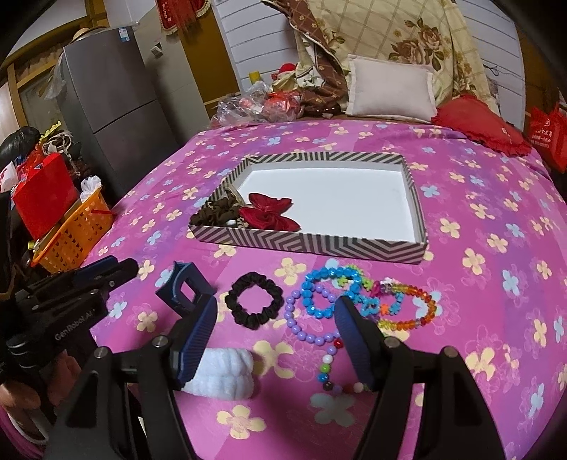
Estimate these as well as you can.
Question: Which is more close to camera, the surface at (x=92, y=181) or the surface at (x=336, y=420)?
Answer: Looks like the surface at (x=336, y=420).

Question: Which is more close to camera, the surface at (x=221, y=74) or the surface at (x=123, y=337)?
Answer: Looks like the surface at (x=123, y=337).

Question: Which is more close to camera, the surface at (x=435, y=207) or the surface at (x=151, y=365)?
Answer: Looks like the surface at (x=151, y=365).

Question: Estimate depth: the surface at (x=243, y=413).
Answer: Approximately 15.3 centimetres.

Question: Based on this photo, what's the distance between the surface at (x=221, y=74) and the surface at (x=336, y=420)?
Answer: About 160.6 centimetres.

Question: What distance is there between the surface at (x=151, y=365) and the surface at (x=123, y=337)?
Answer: It comes to 26.9 centimetres.

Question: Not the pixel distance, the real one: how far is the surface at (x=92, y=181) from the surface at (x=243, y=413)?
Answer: ~68.0 centimetres

